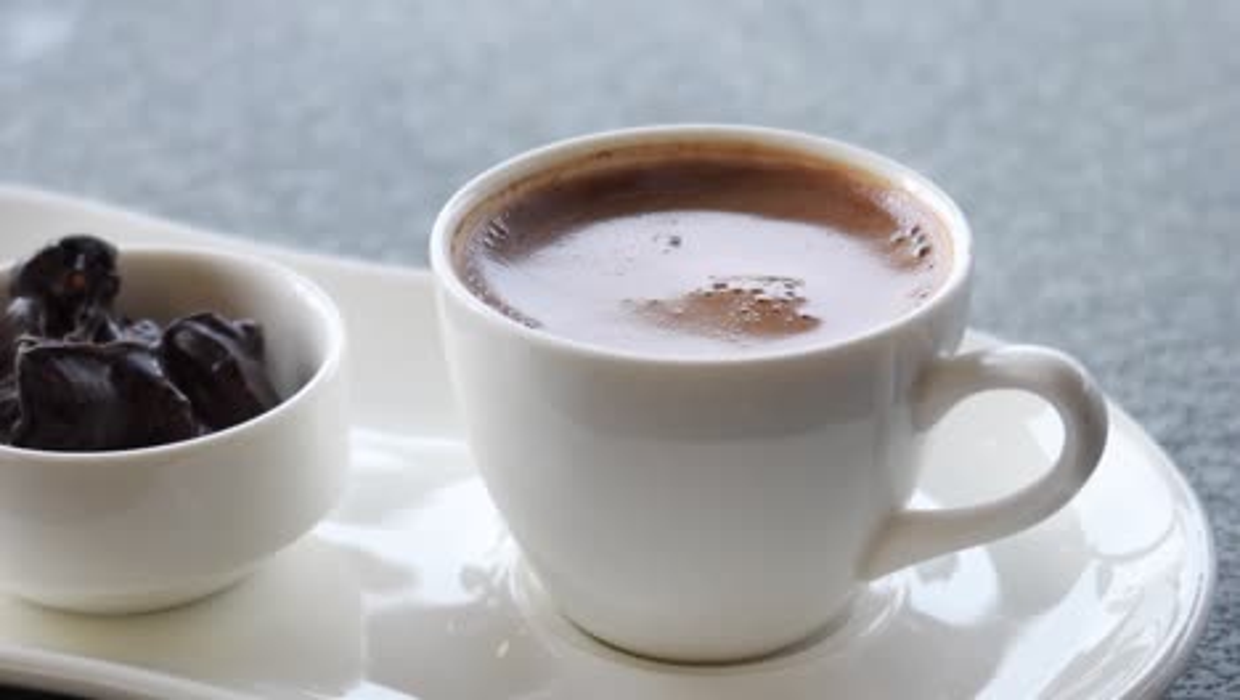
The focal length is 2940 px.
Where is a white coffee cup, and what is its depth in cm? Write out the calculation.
Location: (732, 446)
Endpoints: (467, 430), (1098, 457)
Size in pixels = √((1098 − 467)² + (457 − 430)²) = 632 px
Physical size ≈ 7.4 cm
Distance from the camera = focal length × physical size / size in pixels = 2940 × 7.4 / 632 = 34.4 cm
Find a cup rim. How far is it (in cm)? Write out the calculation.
Location: (690, 136)
Endpoints: (430, 237), (971, 232)
Size in pixels = √((971 − 430)² + (237 − 232)²) = 541 px
Physical size ≈ 6.9 cm
Distance from the camera = focal length × physical size / size in pixels = 2940 × 6.9 / 541 = 37.5 cm
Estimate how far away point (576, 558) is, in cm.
35.3
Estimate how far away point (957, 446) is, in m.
0.396
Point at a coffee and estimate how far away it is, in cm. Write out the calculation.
Location: (703, 250)
Endpoints: (454, 250), (947, 250)
Size in pixels = 947 − 454 = 493 px
Physical size ≈ 6.2 cm
Distance from the camera = focal length × physical size / size in pixels = 2940 × 6.2 / 493 = 37.0 cm
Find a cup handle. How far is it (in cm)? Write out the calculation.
Location: (1024, 502)
Endpoints: (878, 576), (1074, 361)
Size in pixels = √((1074 − 878)² + (576 − 361)²) = 291 px
Physical size ≈ 3.4 cm
Distance from the camera = focal length × physical size / size in pixels = 2940 × 3.4 / 291 = 34.4 cm
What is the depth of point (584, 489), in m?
0.345
